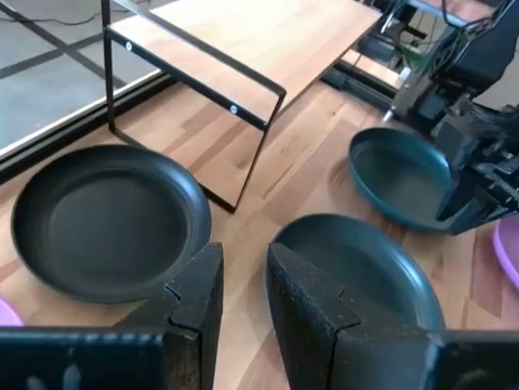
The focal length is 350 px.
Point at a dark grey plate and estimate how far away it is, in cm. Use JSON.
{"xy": [346, 247], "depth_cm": 42.3}
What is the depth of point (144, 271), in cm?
34.8
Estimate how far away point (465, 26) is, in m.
0.55
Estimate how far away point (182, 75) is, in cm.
33.3
